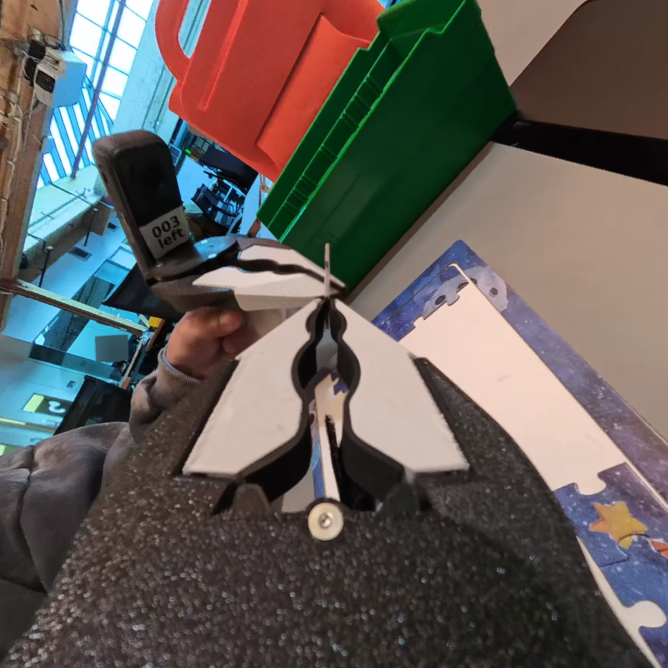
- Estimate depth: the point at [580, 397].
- About 14.1 centimeters.
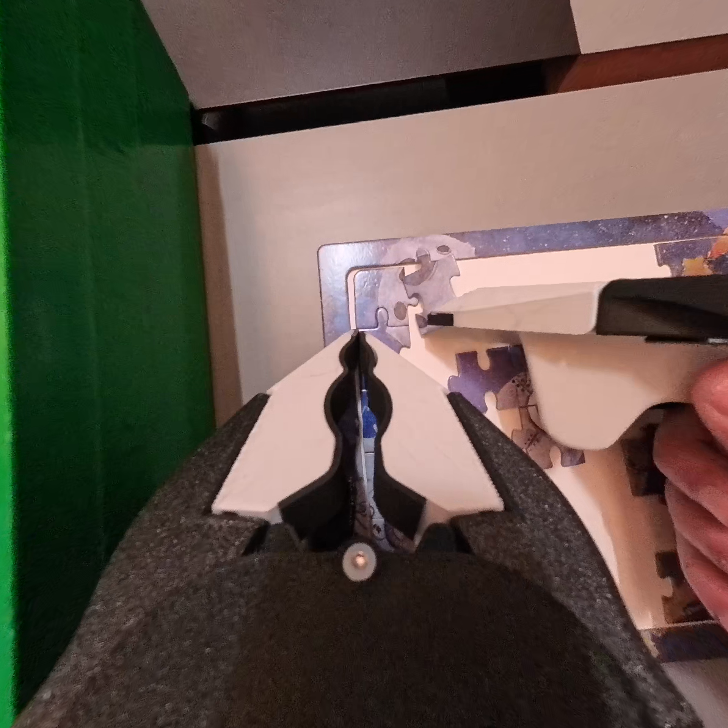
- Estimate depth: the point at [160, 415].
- About 11.0 centimeters.
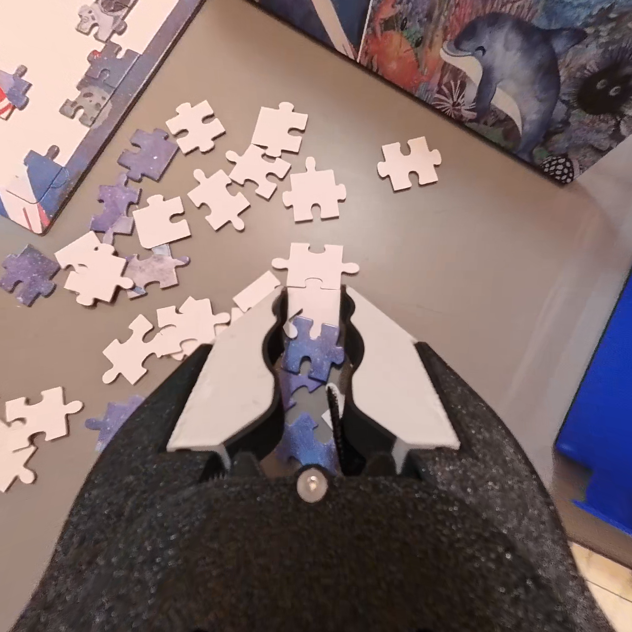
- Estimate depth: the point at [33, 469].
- About 14.7 centimeters.
